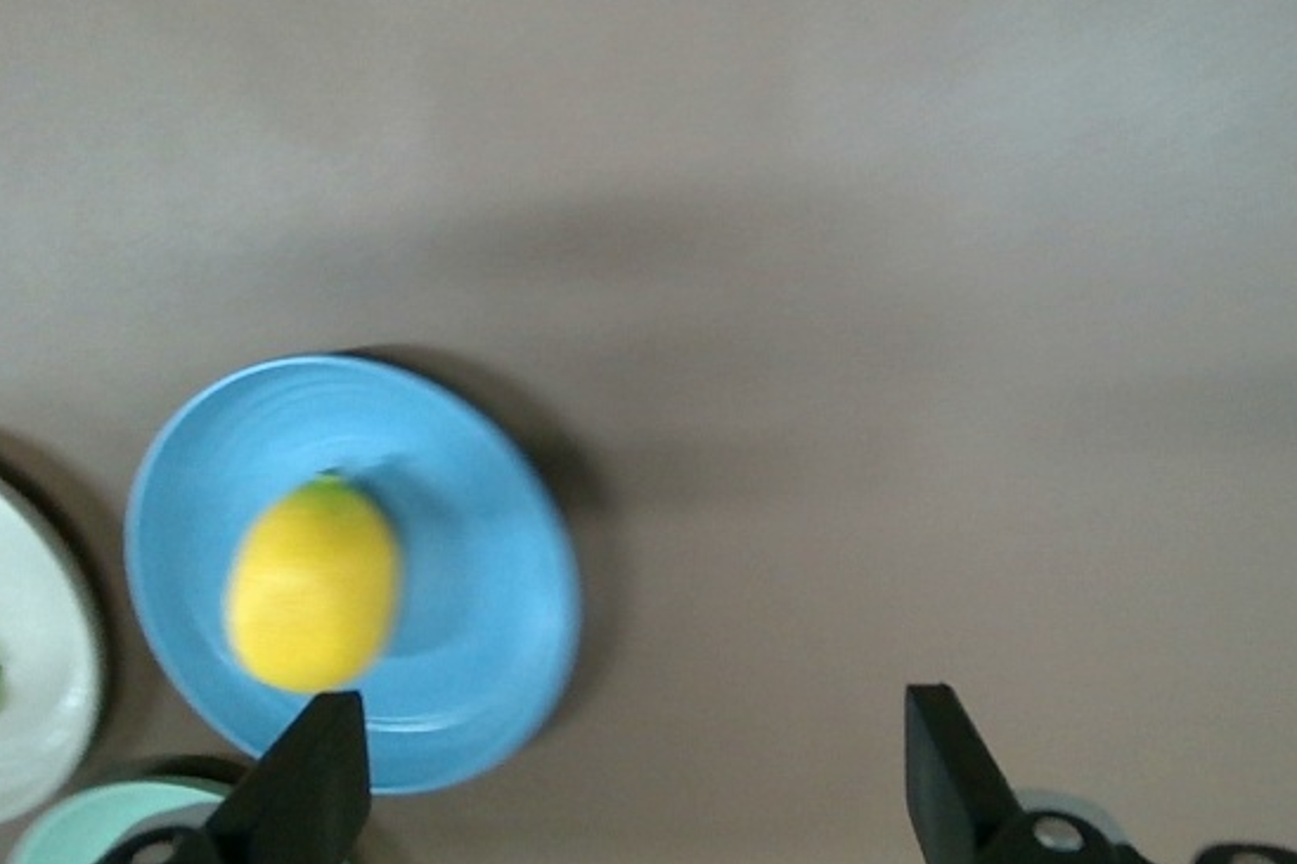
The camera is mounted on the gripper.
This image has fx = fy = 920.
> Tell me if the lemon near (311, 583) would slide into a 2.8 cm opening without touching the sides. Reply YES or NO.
NO.
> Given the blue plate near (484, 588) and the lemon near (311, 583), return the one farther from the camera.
The blue plate.
